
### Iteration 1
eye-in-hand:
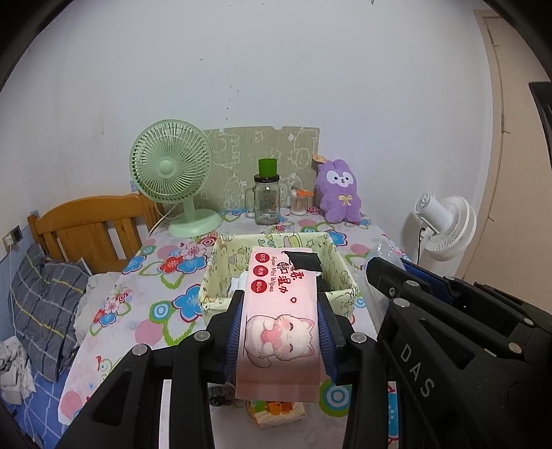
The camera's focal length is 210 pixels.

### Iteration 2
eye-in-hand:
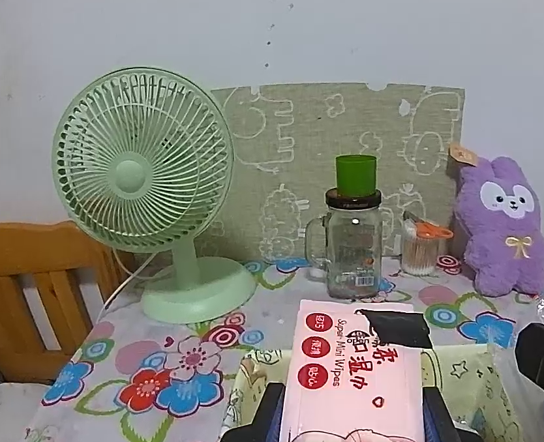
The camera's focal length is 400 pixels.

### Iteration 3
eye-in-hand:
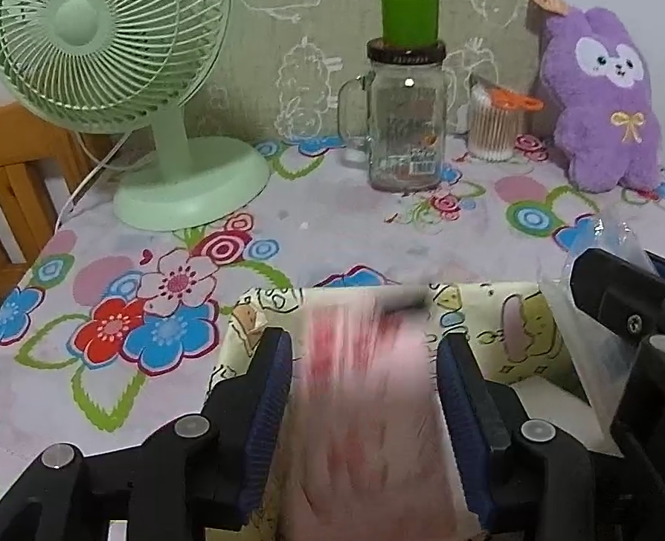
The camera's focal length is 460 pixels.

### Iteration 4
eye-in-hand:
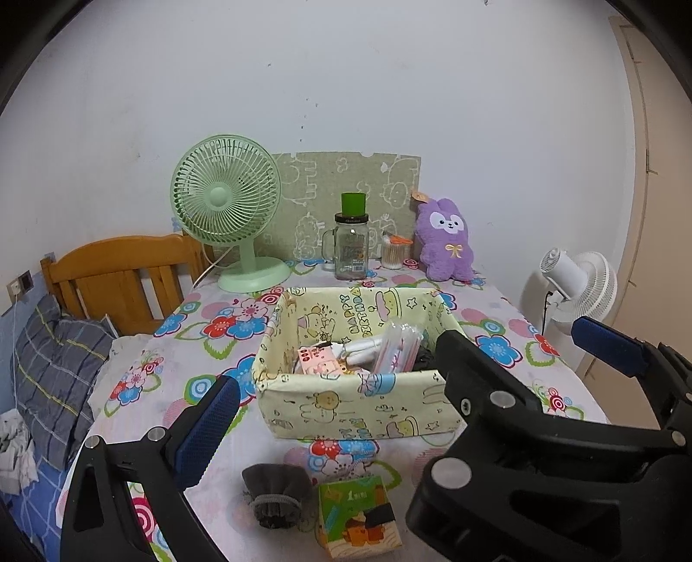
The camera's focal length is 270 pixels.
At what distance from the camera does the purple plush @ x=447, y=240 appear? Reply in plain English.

I'd say 0.575m.

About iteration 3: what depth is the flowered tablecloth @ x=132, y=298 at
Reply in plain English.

It's roughly 0.345m from the lens.

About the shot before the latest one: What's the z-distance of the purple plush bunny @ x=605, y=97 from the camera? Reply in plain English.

The depth is 0.384m.

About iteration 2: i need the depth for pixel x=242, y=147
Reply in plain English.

The camera is 0.626m from pixel x=242, y=147.

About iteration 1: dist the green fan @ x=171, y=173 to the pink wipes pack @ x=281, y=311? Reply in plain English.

0.451m or so.

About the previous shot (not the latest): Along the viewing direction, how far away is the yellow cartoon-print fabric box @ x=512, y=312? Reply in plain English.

The camera is 0.191m from the yellow cartoon-print fabric box @ x=512, y=312.

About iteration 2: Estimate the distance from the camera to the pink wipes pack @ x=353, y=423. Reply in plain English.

The camera is 0.095m from the pink wipes pack @ x=353, y=423.

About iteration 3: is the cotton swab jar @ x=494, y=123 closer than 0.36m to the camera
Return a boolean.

false

